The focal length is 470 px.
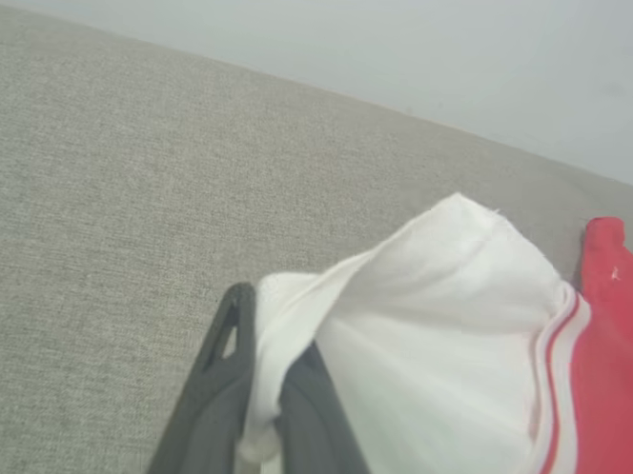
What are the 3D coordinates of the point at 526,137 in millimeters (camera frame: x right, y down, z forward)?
(317, -151, 745)

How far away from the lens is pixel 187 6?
0.567 metres

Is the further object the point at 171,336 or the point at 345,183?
the point at 345,183

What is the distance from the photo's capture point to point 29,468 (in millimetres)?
144

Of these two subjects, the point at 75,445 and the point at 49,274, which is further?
the point at 49,274

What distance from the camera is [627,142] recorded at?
30.41 inches

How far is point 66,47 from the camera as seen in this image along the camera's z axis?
35.8 centimetres

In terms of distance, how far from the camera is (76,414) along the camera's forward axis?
0.525 ft

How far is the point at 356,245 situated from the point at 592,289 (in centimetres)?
18.8

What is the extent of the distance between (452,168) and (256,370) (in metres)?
0.367

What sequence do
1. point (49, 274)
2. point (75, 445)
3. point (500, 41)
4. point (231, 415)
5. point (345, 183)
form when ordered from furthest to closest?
point (500, 41)
point (345, 183)
point (49, 274)
point (75, 445)
point (231, 415)

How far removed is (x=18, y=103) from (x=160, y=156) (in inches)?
3.71

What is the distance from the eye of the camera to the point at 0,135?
0.805ft

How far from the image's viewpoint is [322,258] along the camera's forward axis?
0.259 m

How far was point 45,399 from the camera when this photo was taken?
0.159 m

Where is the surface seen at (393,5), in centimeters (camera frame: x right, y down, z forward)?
(9.3, -28.8, 60.0)

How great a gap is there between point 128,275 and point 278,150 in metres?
0.157

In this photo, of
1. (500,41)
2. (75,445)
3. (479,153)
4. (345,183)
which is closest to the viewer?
(75,445)

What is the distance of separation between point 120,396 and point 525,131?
72.4cm

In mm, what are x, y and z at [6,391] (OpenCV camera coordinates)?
(-113, 56, 156)

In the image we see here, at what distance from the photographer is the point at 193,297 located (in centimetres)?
21.1

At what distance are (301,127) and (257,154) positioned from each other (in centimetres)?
7.1

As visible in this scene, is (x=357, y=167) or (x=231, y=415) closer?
(x=231, y=415)
